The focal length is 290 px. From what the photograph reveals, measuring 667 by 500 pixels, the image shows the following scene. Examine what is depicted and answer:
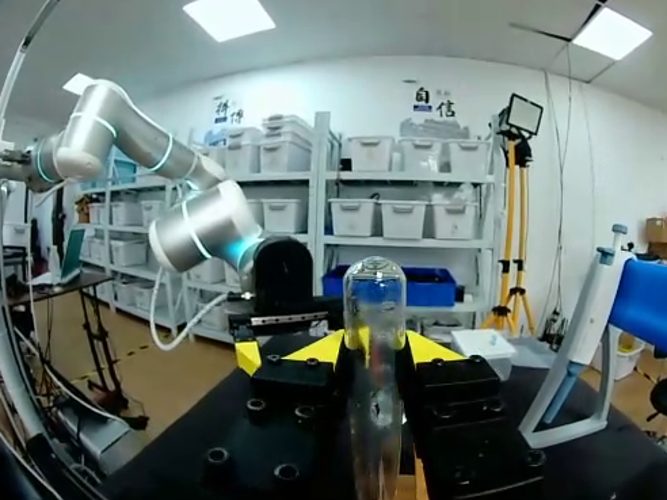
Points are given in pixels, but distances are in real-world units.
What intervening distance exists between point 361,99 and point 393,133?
44.0 centimetres

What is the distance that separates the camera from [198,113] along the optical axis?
2.667 m

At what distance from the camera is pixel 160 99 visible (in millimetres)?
2835

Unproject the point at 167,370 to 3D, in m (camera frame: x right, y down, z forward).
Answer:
(-1.221, 0.869, 1.674)

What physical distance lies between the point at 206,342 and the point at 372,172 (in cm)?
193.3

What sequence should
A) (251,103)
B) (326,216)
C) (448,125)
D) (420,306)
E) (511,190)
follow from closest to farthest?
(511,190), (420,306), (326,216), (448,125), (251,103)

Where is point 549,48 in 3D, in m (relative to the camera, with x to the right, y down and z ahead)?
(1.763, -1.714, 1.427)

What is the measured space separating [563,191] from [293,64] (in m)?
2.842

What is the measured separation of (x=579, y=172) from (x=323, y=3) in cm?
264.4

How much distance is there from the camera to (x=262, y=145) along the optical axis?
193.8cm

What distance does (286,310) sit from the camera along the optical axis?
12.15 inches

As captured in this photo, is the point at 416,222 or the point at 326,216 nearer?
the point at 416,222

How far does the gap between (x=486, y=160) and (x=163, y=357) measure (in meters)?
2.730

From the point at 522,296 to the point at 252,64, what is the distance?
3224 millimetres

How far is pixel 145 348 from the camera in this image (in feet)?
6.277

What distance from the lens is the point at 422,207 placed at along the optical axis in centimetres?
162.2

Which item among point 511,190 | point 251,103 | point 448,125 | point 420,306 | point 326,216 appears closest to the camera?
point 511,190

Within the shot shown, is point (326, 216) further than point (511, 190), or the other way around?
point (326, 216)

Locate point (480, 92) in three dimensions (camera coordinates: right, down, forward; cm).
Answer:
(125.4, -138.5, 198.9)

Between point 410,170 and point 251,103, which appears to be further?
point 251,103

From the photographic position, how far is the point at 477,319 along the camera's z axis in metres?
2.009

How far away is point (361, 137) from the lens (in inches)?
68.08

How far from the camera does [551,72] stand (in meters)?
1.766
